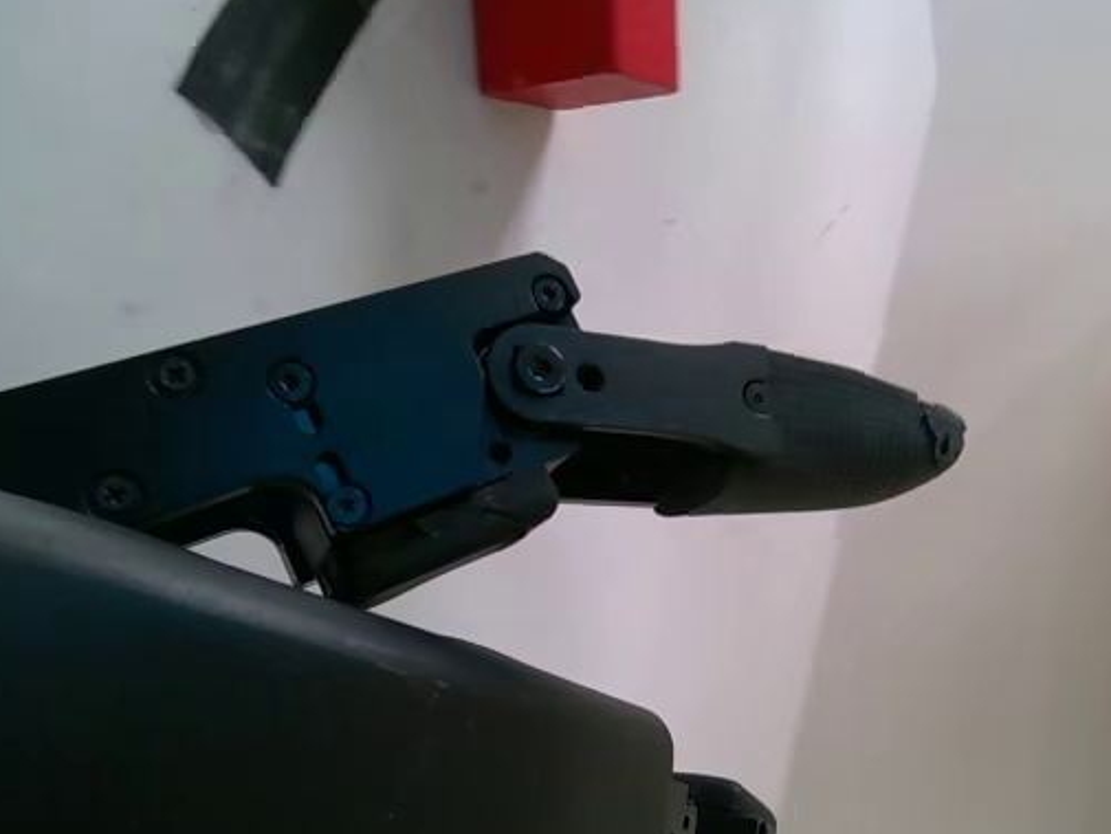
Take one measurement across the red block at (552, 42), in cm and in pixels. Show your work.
True span ≈ 5.8 cm
Edge pixels: (476, 42), (678, 42)
Apparent span = 678 − 476 = 202 px
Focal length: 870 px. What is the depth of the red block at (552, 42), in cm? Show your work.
Distance = focal length × true span / apparent span = 870 × 5.8 / 202 = 25.0 cm
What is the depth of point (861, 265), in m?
0.638
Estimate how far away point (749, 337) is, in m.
0.458
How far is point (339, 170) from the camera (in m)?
0.210
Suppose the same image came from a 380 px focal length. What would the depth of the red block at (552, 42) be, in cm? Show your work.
Distance = focal length × true span / apparent span = 380 × 5.8 / 202 = 10.9 cm
